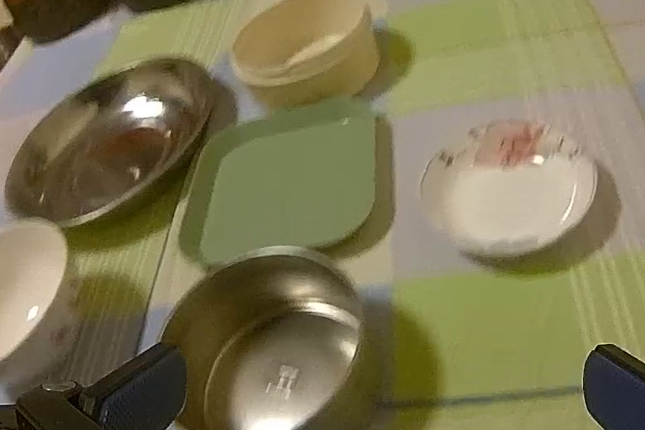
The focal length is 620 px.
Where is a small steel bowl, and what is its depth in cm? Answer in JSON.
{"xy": [271, 350], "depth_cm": 33.7}
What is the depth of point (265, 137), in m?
0.469
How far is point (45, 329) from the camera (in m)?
0.326
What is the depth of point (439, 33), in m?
0.511
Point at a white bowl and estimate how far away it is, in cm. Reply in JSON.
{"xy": [7, 292], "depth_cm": 38.7}
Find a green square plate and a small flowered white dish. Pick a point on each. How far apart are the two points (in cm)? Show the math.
Green square plate: pixel (288, 184), depth ≈ 42.6 cm
Small flowered white dish: pixel (511, 188), depth ≈ 37.6 cm
Gap in the image plane ≈ 14.5 cm
Depth gap = 42.6 − 37.6 = 5.0 cm
Distance = √(gap in the image plane² + depth gap²) = √(14.5² + 5.0²) = 15.3 cm
